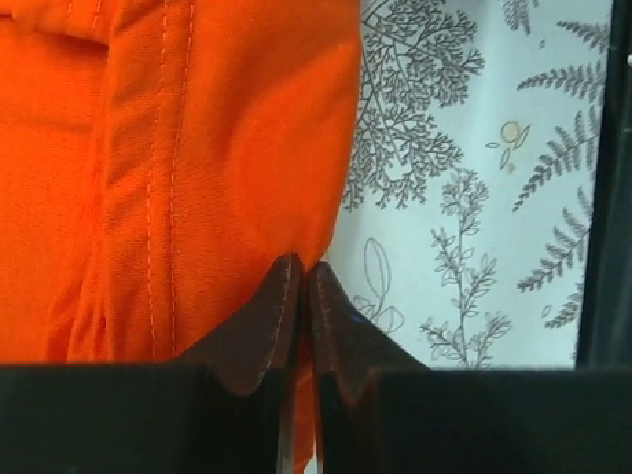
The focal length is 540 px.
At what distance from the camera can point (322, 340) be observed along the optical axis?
9.2cm

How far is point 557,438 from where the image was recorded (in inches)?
1.26

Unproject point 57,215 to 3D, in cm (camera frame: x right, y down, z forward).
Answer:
(-7.0, -0.6, 14.3)

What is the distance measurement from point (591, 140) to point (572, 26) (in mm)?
42

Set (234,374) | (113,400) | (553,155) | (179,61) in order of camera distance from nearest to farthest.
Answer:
(113,400) < (234,374) < (179,61) < (553,155)

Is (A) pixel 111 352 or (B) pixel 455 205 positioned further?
(B) pixel 455 205

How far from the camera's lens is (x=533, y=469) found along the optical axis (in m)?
0.031

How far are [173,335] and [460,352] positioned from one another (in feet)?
0.349

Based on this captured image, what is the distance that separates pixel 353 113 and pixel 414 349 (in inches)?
3.50

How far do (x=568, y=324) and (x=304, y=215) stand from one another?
0.125 metres

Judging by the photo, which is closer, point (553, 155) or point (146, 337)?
point (146, 337)

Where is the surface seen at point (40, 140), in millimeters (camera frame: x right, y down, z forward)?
(-73, -25, 140)

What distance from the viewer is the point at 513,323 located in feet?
0.654

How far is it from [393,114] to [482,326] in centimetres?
8.2

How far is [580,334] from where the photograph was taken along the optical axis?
20.9 centimetres

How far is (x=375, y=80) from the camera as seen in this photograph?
17.4 centimetres

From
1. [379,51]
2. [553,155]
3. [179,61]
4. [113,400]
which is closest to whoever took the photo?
[113,400]

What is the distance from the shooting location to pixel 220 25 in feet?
0.401

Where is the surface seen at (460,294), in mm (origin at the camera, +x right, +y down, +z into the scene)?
(51, 20, 192)

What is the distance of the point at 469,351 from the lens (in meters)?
0.196

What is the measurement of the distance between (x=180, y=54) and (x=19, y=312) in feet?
0.269

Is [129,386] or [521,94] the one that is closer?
[129,386]

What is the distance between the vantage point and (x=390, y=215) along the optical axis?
0.594 ft
